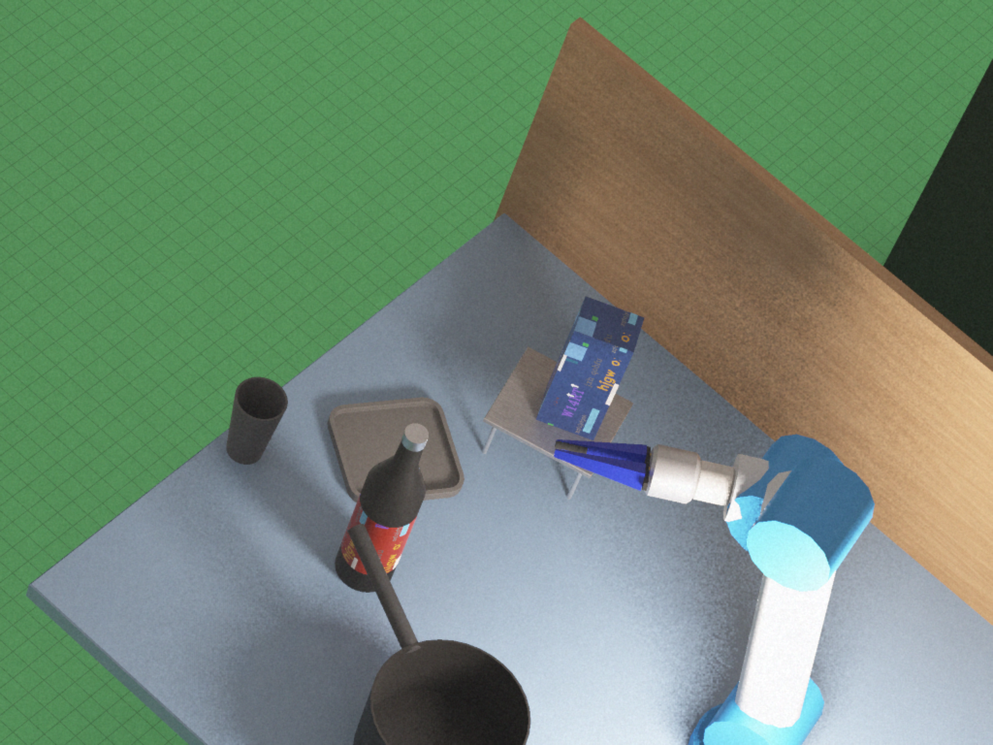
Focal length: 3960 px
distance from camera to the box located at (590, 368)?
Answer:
~5.02 m
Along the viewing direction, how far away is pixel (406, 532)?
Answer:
~4.92 m
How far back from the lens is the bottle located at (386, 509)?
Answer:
~4.86 m
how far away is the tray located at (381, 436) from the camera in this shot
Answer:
~5.15 m
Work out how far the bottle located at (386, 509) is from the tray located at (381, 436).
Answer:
~0.30 m
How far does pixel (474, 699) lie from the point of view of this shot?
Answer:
~4.93 m
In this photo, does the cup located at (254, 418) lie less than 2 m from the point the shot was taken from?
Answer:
no
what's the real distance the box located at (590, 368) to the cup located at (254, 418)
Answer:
~0.43 m
